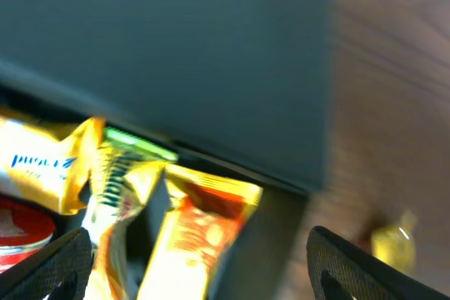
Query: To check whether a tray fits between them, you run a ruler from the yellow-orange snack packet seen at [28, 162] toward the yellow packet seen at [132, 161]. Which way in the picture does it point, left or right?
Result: Right
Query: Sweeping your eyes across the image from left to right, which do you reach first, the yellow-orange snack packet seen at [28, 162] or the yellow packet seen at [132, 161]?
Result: The yellow-orange snack packet
